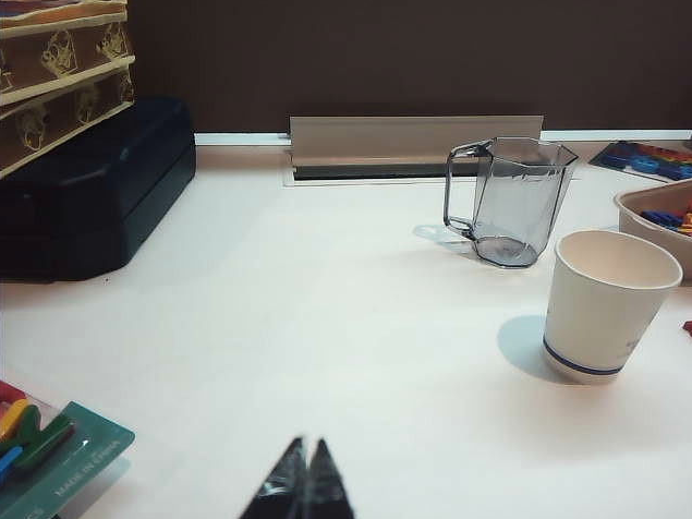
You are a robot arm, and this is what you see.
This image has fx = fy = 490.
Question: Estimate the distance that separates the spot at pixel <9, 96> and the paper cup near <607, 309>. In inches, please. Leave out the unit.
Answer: 17.0

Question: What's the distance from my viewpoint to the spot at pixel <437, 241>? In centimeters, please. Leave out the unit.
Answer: 49.8

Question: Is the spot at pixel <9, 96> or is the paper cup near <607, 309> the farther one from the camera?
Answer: spot at pixel <9, 96>

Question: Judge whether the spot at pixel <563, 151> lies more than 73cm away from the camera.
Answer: No

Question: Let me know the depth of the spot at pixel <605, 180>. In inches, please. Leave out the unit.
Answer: 25.8

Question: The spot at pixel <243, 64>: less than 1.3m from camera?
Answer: Yes

